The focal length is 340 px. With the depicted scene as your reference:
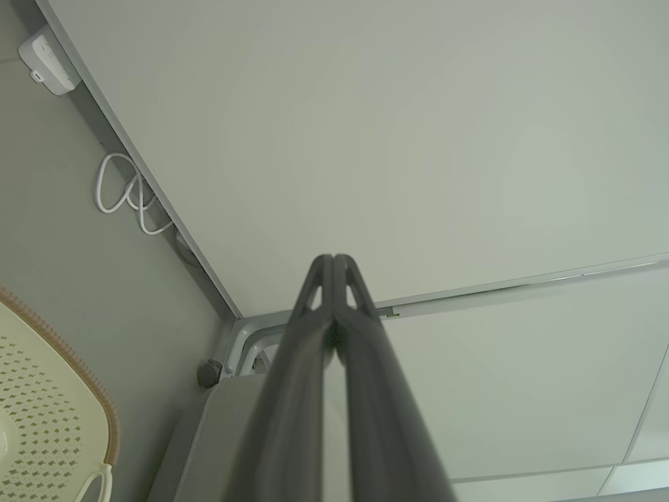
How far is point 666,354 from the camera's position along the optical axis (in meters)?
0.940

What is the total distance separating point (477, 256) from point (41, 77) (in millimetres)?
942

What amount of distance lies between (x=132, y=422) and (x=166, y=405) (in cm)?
9.4

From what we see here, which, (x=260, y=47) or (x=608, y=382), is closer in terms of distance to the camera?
(x=260, y=47)

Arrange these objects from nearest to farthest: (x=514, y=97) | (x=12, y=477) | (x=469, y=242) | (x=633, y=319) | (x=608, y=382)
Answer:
(x=12, y=477), (x=514, y=97), (x=469, y=242), (x=633, y=319), (x=608, y=382)

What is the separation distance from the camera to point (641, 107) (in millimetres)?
574

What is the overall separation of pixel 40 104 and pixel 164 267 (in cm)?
39.2

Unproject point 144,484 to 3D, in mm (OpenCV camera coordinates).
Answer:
(-352, 435, 629)

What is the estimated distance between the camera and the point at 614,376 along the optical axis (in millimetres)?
1028

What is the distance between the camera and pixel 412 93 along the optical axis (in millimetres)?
587

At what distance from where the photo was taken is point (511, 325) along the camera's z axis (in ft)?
3.039

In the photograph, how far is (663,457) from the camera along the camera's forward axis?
4.166ft

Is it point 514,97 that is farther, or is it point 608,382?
point 608,382

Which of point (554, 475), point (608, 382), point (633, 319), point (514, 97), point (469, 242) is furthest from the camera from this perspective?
point (554, 475)

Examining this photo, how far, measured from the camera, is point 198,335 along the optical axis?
0.876 m

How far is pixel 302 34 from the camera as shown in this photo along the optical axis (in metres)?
0.541

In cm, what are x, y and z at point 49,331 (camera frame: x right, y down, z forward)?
(-31.8, 9.0, 37.6)

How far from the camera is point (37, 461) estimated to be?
1.355 ft

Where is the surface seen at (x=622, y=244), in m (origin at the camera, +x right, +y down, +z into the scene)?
(0.674, -0.015, 0.754)

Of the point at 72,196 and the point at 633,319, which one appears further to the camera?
the point at 633,319

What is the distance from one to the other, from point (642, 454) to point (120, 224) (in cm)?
202.7

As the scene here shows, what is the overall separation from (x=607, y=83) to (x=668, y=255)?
48.8cm

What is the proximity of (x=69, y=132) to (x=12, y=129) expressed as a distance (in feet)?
0.344
